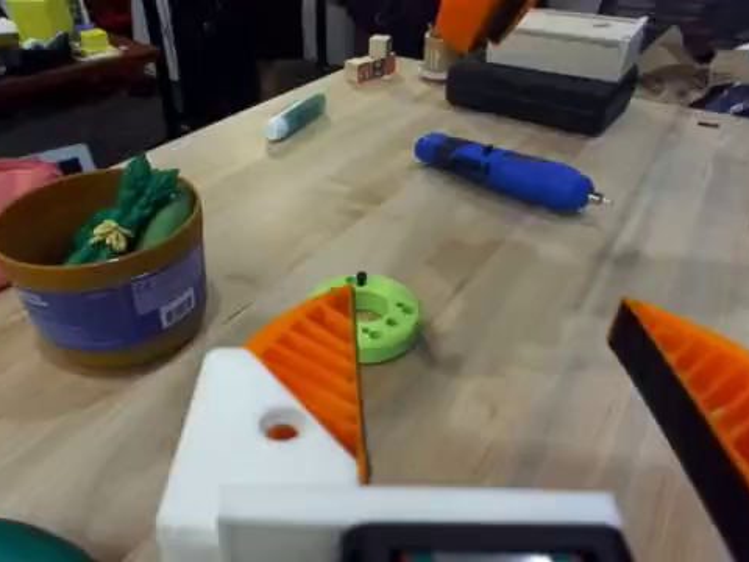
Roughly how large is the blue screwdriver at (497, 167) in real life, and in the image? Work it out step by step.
Physical size ≈ 22.0 cm
Opposite edges: (415, 142), (608, 202)
Size in the image = √((608 − 415)² + (202 − 142)²) = 202 px
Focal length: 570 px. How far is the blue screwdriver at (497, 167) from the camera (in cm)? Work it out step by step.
Depth = focal length × physical size / size in the image = 570 × 22.0 / 202 = 62.1 cm
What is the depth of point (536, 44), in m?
0.781
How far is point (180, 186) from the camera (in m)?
0.399
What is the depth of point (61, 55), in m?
1.385
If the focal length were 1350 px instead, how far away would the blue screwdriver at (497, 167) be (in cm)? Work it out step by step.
Depth = focal length × physical size / size in the image = 1350 × 22.0 / 202 = 147.0 cm
